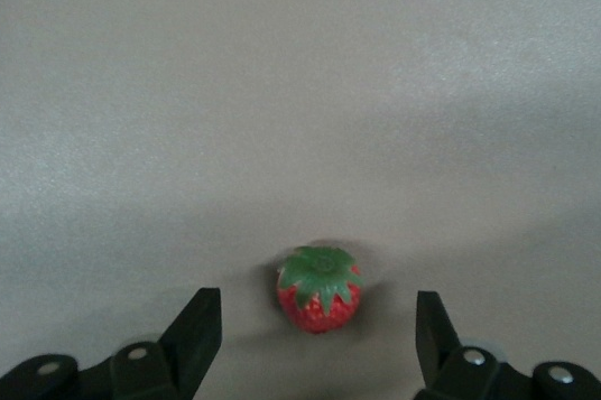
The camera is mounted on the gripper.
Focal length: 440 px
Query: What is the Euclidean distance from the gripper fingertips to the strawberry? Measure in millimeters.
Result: 23 mm
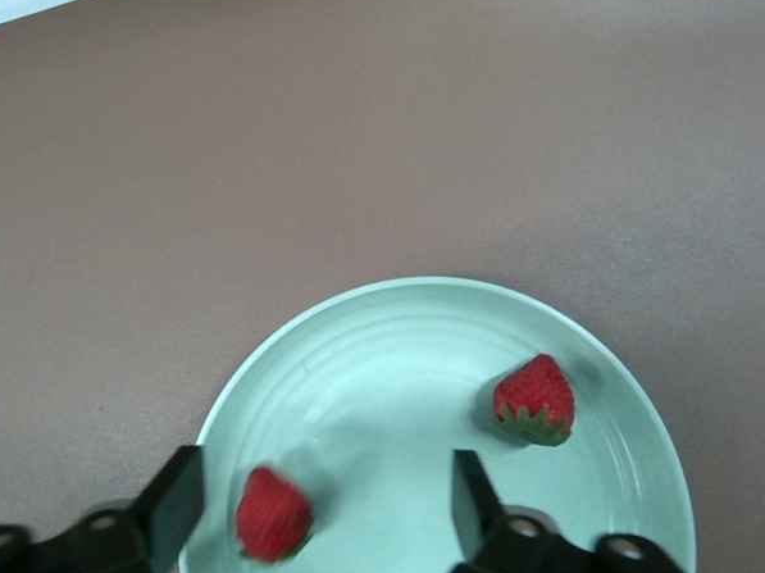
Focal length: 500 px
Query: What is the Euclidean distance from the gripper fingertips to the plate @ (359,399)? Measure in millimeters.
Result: 57 mm
